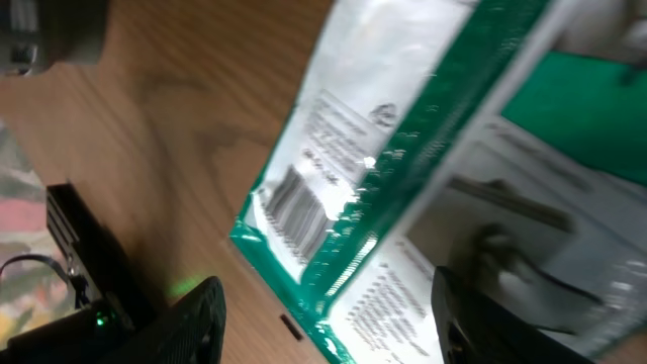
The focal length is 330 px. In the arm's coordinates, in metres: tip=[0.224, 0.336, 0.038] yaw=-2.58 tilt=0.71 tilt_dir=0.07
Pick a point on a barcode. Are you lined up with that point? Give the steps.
Barcode: at (295, 211)
Where the gripper would land if lowered straight down: (381, 263)
Offset right in the picture ~ -0.047 m
Offset up in the picture ~ 0.013 m
Picture right, in the arm's axes = (cos(yaw), sin(yaw)) = (cos(-2.58), sin(-2.58)) = (-0.846, -0.533)
Picture up, in the arm's axes = (-sin(yaw), cos(yaw)) = (0.533, -0.846)
Move = offset right * picture right + offset up * picture up = -0.047 * (-0.846, -0.533) + 0.013 * (0.533, -0.846) = (0.047, 0.014) m
New position = tip + move = (0.224, 0.336) + (0.047, 0.014) = (0.271, 0.350) m
Distance to move = sqrt(0.047**2 + 0.014**2) = 0.049 m
Lined up (within 0.02 m)? 0.049 >= 0.02, so no
